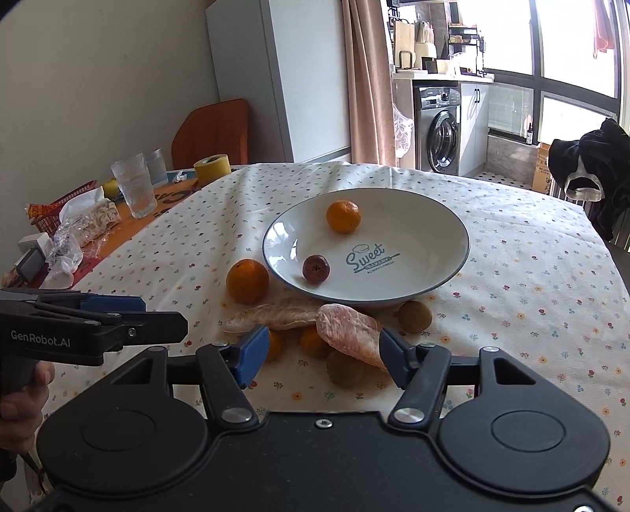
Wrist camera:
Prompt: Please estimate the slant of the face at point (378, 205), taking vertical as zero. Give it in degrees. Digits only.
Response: 53

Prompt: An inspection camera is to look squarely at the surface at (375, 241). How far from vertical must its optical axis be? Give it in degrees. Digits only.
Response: 4

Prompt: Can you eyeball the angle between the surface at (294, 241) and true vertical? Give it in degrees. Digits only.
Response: 48

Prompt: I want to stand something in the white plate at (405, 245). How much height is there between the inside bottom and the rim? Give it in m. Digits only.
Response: 0.033

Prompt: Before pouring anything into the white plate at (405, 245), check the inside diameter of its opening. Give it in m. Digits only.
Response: 0.199

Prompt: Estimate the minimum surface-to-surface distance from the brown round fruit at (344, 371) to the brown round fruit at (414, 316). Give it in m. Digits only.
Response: 0.052

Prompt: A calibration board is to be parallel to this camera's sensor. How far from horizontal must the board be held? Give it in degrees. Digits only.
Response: 55

